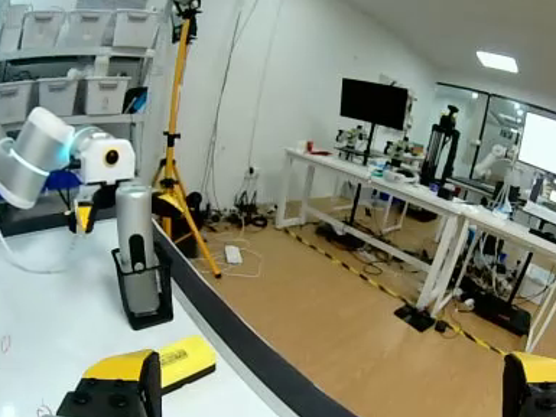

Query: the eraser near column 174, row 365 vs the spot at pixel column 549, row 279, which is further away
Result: spot at pixel column 549, row 279
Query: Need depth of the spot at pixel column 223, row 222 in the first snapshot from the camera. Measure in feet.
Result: 9.3
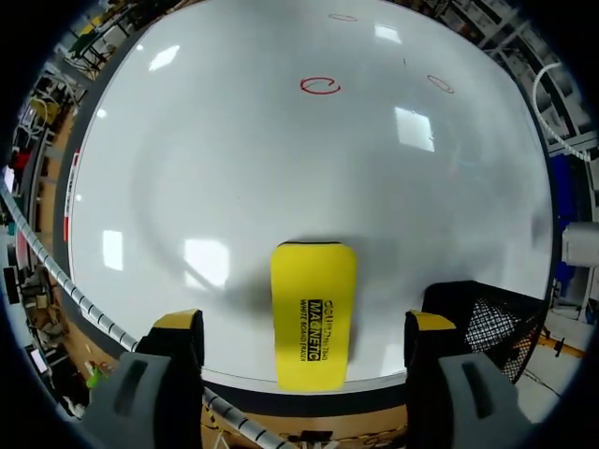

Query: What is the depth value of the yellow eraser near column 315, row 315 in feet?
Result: 0.4
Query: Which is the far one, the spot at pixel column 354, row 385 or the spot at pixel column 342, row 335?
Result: spot at pixel column 354, row 385
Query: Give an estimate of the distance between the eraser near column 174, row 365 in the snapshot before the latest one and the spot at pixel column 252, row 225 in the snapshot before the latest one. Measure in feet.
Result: 8.4
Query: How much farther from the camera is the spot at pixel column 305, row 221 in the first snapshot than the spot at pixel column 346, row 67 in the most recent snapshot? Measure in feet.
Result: 9.8
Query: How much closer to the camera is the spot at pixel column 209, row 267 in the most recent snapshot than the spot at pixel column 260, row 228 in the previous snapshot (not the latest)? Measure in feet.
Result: 8.9
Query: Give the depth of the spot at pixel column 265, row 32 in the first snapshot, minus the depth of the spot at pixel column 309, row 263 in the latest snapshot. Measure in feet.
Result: 8.5
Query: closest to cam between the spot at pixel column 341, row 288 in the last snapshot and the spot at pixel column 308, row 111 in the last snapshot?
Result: spot at pixel column 341, row 288 in the last snapshot
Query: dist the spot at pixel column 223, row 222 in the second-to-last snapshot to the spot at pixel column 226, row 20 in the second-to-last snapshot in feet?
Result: 6.2
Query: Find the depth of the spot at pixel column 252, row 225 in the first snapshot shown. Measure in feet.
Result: 9.4
